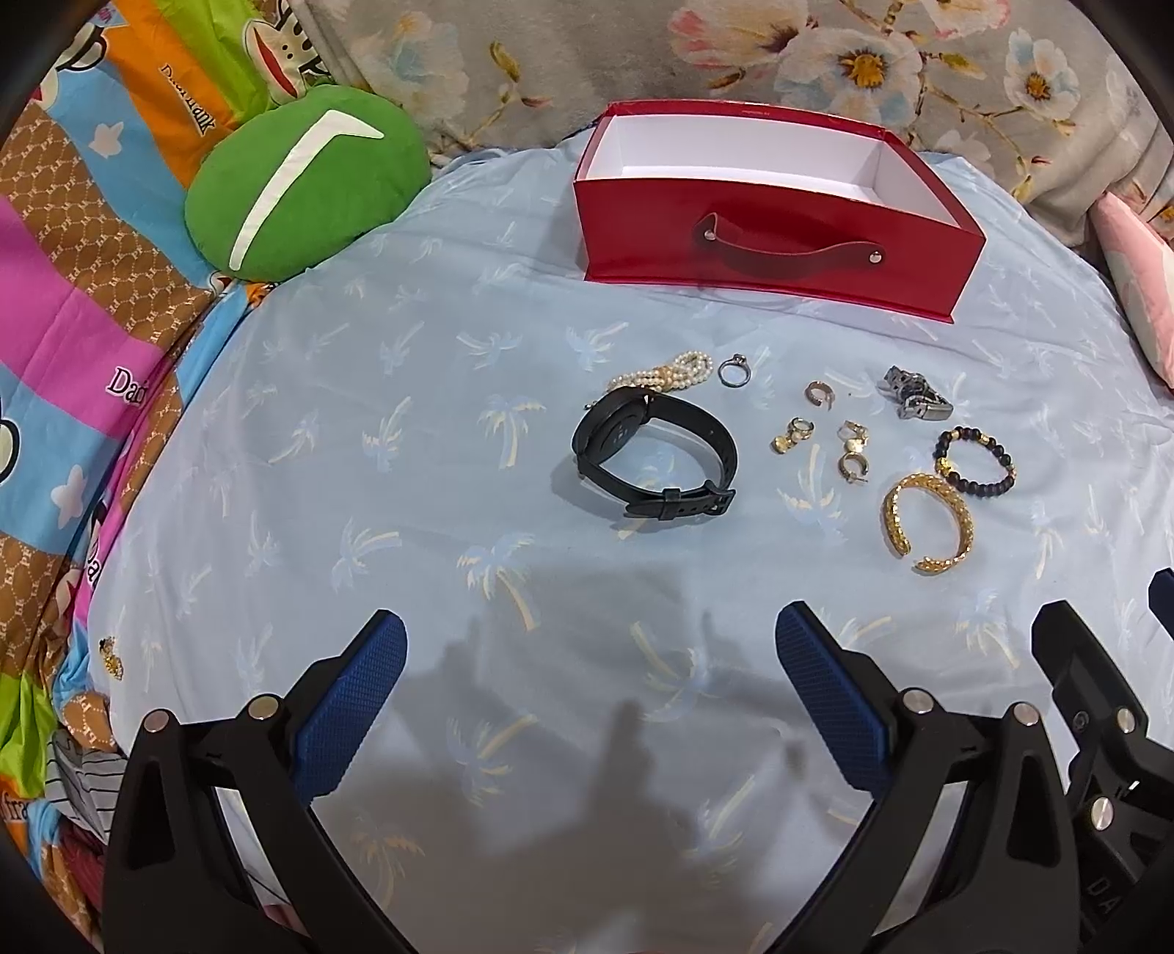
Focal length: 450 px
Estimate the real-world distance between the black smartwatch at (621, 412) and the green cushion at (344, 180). It's about 54.6 cm.
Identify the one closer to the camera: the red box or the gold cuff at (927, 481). The gold cuff, I think.
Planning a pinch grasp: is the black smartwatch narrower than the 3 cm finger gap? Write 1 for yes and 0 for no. 0
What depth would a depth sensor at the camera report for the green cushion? Somewhere near 44.4 cm.
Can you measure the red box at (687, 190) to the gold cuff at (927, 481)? About 24.1 cm apart.
